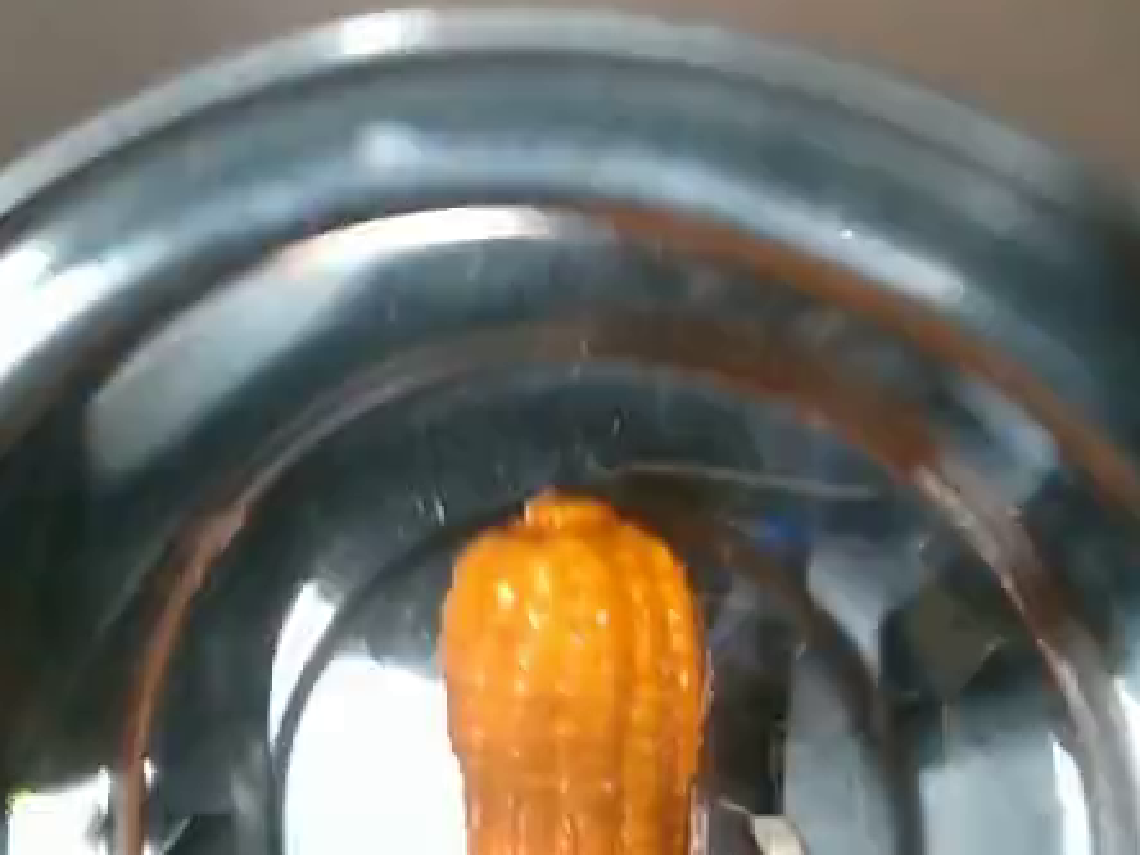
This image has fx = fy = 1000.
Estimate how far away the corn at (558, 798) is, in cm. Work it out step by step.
Physical size ≈ 3.0 cm
Edge pixels: (463, 798), (691, 798)
Apparent size = 691 - 463 = 228 px
Depth = focal length · physical size / apparent size = 1000 · 3.0 / 228 = 13.2 cm
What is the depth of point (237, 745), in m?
0.192
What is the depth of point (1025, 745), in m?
0.142
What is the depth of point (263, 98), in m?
0.133
